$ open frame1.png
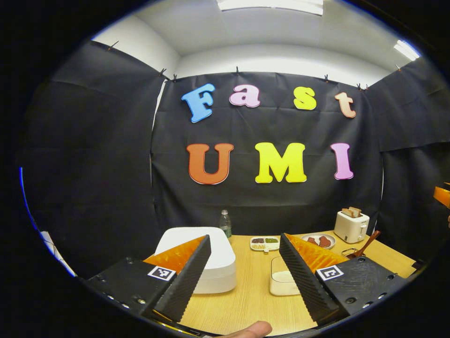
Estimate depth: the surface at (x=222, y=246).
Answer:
Approximately 386 mm
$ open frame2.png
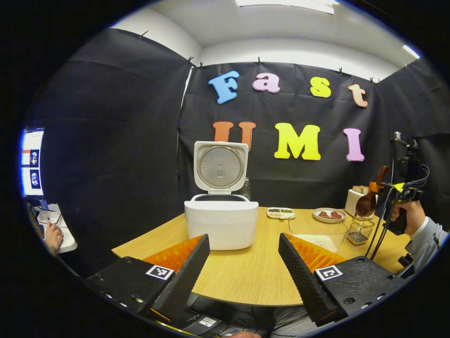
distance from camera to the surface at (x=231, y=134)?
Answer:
Approximately 1064 mm
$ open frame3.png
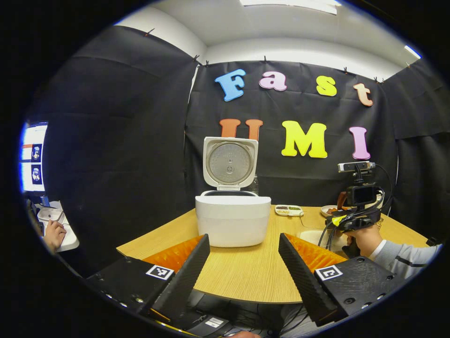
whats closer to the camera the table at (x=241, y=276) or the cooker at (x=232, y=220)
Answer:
The table
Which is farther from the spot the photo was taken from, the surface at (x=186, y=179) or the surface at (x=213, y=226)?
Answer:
The surface at (x=186, y=179)
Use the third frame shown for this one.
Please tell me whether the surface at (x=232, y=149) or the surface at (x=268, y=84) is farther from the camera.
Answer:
The surface at (x=268, y=84)
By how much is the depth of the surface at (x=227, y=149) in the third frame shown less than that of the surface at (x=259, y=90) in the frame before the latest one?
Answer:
372 mm
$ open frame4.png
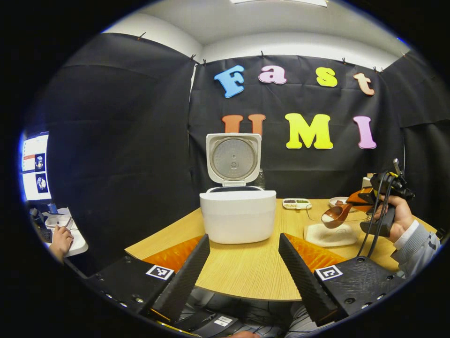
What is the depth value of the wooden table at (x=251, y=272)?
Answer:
Approximately 269 mm
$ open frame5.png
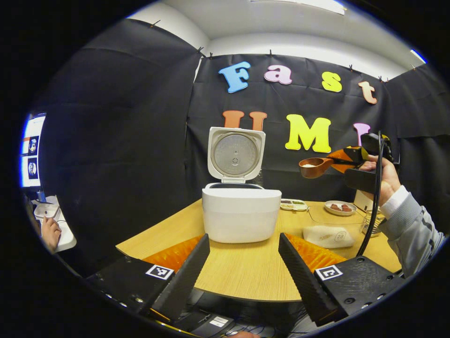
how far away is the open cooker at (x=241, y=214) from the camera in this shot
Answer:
Approximately 373 mm
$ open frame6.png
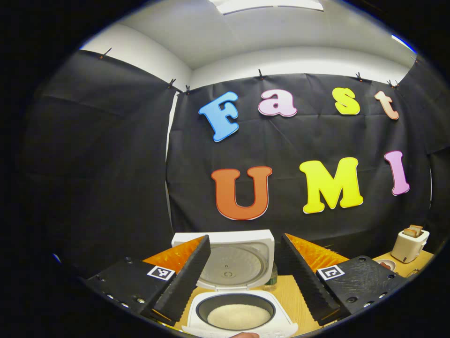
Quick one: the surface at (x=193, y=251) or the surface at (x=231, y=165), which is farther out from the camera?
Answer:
The surface at (x=231, y=165)
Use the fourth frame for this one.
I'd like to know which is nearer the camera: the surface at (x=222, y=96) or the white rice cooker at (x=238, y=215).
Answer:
The white rice cooker at (x=238, y=215)
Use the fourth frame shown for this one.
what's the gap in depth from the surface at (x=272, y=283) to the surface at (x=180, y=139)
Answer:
Approximately 853 mm
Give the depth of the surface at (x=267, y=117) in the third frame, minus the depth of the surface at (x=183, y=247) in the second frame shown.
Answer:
881 mm
